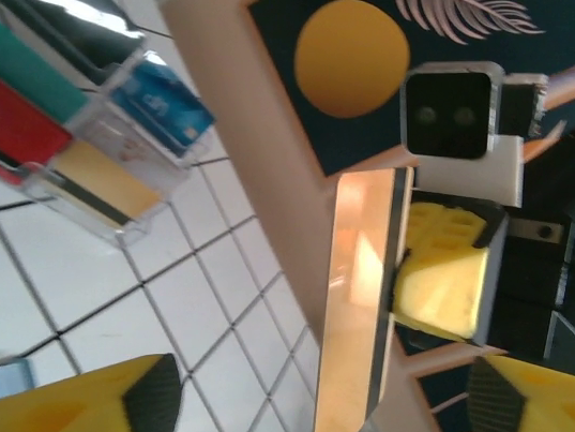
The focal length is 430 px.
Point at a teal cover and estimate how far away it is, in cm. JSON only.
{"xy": [4, 55], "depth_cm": 27.6}
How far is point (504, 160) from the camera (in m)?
0.20
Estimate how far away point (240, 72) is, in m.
0.70
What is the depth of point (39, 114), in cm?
29.9
